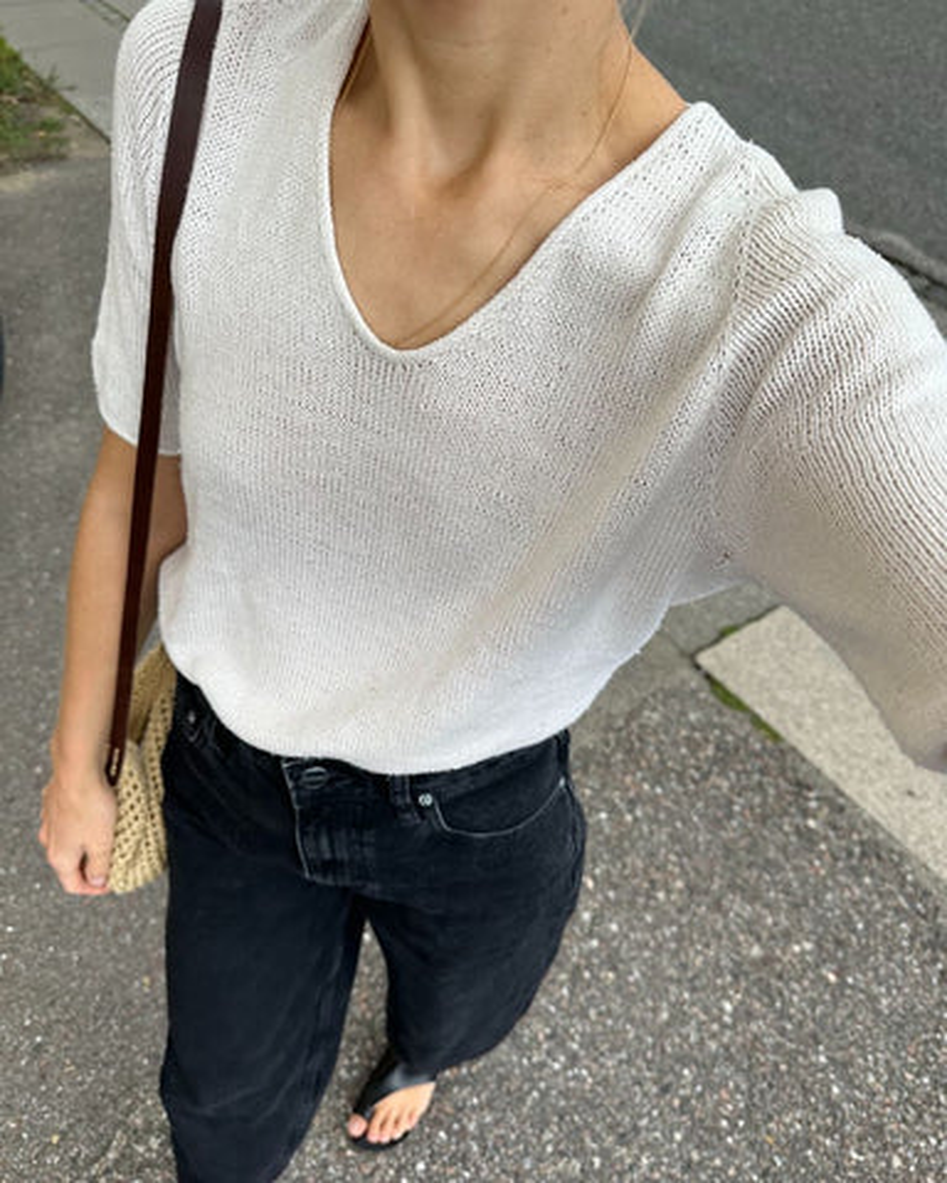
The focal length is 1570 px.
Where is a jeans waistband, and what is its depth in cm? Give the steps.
Position in the image: (385, 780)
Edge pixels: (213, 735), (563, 760)
Size in pixels = √((563 − 213)² + (760 − 735)²) = 351 px
Real size ≈ 30.7 cm
Distance = focal length × real size ÷ size in pixels = 1570 × 30.7 ÷ 351 = 137.3 cm
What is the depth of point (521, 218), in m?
1.143
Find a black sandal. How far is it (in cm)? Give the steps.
Position in the image: (381, 1090)
Edge pixels: (361, 1149), (398, 1061)
Size in pixels = √((398 − 361)² + (1149 − 1061)²) = 95 px
Real size ≈ 11.3 cm
Distance = focal length × real size ÷ size in pixels = 1570 × 11.3 ÷ 95 = 186.7 cm
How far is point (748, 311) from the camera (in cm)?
105.5
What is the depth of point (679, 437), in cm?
107.8
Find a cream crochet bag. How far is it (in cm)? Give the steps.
Position in the image: (144, 777)
Edge pixels: (131, 890), (159, 644)
Size in pixels = √((159 − 131)² + (890 − 644)²) = 248 px
Real size ≈ 24.2 cm
Distance = focal length × real size ÷ size in pixels = 1570 × 24.2 ÷ 248 = 153.2 cm
